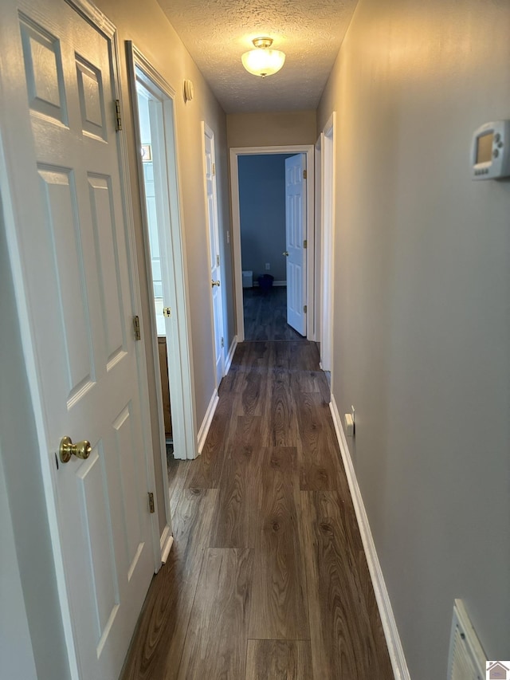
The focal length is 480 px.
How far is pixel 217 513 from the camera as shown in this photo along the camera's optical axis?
2.47 metres

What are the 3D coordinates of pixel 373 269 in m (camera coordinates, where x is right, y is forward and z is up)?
(0.48, 1.96, 0.29)

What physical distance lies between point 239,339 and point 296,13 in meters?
3.59

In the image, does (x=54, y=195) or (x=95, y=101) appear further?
(x=95, y=101)

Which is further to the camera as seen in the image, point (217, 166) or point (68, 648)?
point (217, 166)

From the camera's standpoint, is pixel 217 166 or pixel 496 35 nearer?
pixel 496 35

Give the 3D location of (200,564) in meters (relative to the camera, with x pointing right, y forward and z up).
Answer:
(-0.24, 2.11, -0.99)

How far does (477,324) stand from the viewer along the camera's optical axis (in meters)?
0.89

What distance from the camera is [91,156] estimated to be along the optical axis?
1.39 m

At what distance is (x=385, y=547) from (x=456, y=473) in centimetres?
92

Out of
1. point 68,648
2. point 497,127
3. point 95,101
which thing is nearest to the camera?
point 497,127

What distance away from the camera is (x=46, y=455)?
1101 millimetres

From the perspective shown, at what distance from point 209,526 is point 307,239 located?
360 cm

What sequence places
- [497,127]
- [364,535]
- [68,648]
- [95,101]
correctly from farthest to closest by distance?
[364,535]
[95,101]
[68,648]
[497,127]

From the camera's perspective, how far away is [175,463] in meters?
2.97

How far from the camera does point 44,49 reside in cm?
112

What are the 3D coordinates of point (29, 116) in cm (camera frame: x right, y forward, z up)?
(-49, 105, 49)

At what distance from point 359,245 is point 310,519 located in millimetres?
1371

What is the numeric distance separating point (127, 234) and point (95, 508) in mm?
913

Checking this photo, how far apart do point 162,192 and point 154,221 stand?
51 centimetres

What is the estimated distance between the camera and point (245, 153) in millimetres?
5082

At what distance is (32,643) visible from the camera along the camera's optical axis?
3.43 ft

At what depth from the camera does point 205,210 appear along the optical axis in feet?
11.6
